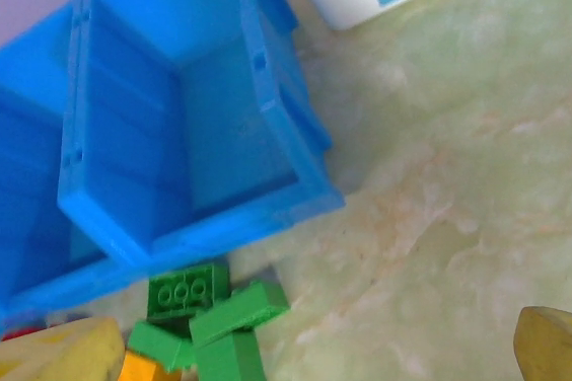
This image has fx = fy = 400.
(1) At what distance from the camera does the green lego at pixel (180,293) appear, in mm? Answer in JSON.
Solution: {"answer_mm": 308}
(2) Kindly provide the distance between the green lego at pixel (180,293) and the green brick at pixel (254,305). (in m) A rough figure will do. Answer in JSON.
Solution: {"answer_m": 0.08}
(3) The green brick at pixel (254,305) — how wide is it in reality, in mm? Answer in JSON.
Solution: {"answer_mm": 22}
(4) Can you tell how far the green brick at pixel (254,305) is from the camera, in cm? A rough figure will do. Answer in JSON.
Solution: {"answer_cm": 26}
